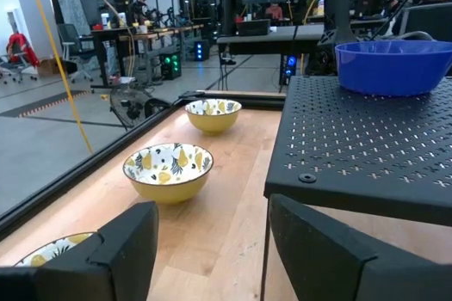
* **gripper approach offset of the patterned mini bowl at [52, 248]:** 0.141 m.
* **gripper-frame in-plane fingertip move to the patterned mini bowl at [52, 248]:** Left: 0.150 m, down: 0.135 m.
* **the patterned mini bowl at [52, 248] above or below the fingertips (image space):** Below.
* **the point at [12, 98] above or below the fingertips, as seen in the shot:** Above.
